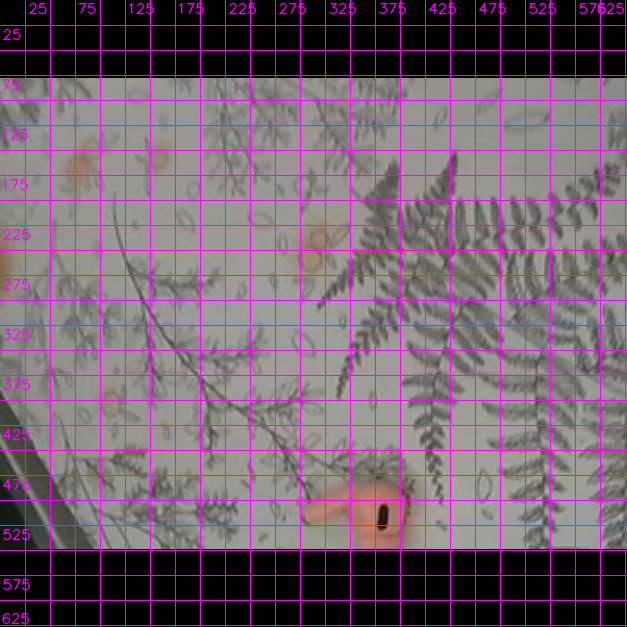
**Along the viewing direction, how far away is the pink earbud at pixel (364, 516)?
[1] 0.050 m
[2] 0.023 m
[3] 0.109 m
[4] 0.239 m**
4

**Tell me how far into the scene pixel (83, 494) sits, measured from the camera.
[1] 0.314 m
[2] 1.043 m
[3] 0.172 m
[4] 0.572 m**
1

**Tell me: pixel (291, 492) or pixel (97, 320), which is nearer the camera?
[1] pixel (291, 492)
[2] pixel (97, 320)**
1

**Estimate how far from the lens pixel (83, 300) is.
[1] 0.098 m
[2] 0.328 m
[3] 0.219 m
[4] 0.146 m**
2

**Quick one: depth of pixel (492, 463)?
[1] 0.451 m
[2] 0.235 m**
2

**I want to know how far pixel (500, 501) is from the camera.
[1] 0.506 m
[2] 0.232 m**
2

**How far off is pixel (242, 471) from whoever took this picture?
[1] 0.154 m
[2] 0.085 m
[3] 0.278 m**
3

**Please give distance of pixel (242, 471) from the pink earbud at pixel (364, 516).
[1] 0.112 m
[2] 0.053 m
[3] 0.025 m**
2

